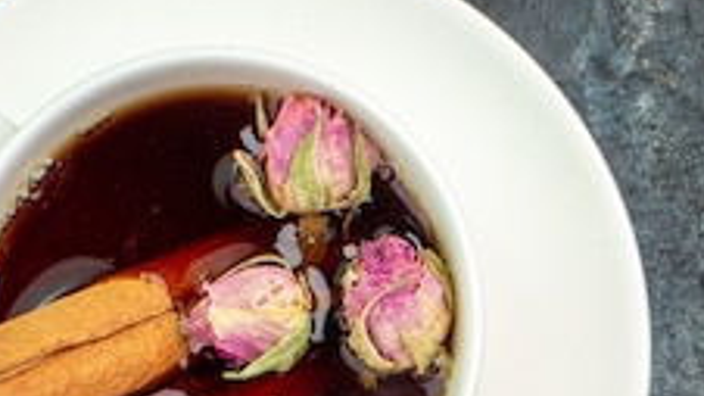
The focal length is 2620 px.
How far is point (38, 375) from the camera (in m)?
0.414
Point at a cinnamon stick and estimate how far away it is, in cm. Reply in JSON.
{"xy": [76, 350], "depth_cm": 41.9}
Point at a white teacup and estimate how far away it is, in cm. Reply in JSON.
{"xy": [48, 138], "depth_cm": 42.1}
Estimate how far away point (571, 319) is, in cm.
45.3
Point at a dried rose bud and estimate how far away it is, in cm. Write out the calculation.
Pixel: (397, 307)
Edge pixels: (384, 238), (406, 369)
Size in the image = √((406 − 384)² + (369 − 238)²) = 133 px
True size ≈ 2.2 cm
Distance from the camera = focal length × true size / size in the image = 2620 × 2.2 / 133 = 43.3 cm
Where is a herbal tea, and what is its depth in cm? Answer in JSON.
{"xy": [241, 325], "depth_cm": 43.5}
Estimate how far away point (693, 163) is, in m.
0.508
